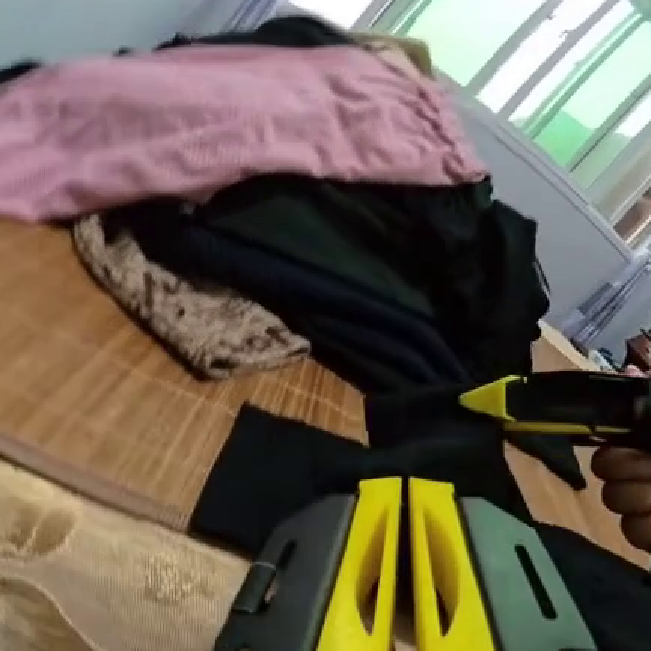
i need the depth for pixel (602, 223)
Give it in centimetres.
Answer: 316.7 centimetres
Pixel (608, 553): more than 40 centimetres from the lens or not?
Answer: yep
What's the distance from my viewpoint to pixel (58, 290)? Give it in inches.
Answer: 18.8 inches
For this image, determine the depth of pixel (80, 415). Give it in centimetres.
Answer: 34.0 centimetres
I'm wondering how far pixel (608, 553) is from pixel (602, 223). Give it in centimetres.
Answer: 340.2 centimetres
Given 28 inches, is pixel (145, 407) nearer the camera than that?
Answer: yep
